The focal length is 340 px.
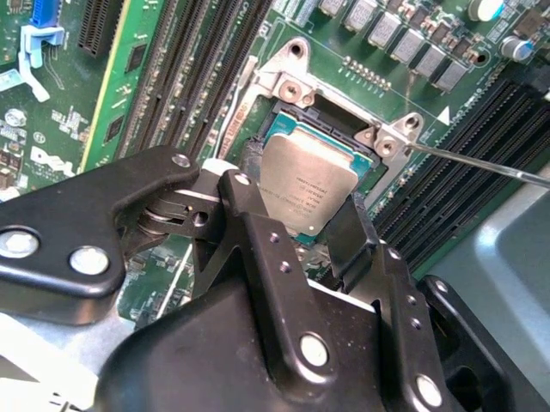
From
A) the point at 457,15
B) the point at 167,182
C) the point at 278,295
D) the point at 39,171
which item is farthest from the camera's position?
the point at 39,171

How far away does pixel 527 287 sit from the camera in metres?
0.137

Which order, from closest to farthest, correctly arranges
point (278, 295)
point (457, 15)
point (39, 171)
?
1. point (278, 295)
2. point (457, 15)
3. point (39, 171)

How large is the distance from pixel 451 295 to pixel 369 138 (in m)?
0.068

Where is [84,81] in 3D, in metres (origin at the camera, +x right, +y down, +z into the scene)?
(-0.077, -0.050, 0.137)

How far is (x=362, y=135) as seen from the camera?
14.1 cm

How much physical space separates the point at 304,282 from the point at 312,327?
0.012 meters

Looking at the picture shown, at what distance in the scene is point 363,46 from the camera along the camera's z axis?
0.126 metres

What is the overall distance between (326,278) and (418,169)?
0.076m

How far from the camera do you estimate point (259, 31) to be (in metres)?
0.124

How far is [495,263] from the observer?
6.06 inches

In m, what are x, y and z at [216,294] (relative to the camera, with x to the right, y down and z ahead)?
(-0.012, 0.019, 0.069)

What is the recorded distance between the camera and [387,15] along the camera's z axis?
0.114 m

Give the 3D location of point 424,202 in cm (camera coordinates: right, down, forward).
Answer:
(7.0, -0.1, 15.8)

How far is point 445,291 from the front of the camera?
0.368 ft

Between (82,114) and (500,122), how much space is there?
175 mm

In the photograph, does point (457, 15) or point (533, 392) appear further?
point (457, 15)

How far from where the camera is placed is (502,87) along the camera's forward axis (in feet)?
0.423

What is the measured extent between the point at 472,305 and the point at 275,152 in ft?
0.369

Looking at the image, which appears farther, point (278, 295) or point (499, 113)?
point (499, 113)

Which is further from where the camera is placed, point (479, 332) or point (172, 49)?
point (172, 49)

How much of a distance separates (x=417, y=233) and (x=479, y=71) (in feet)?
0.250

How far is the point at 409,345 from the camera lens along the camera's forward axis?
0.076 metres
